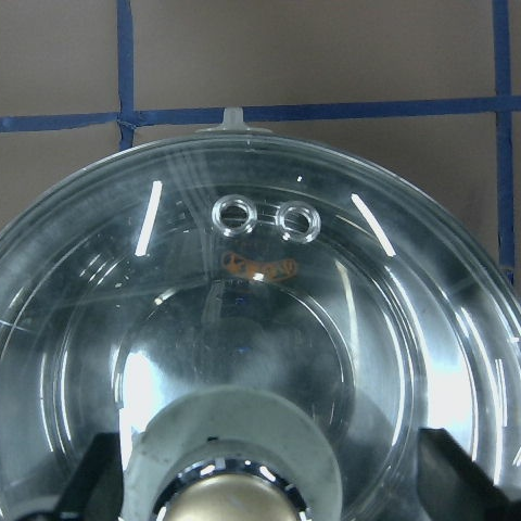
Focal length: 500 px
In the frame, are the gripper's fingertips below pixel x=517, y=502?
no
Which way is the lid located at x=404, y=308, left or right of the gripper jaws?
right
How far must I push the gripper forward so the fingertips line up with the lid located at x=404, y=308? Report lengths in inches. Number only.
3.4
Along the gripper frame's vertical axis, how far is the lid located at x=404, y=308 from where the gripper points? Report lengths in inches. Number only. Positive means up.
1.0
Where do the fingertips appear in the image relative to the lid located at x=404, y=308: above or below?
below
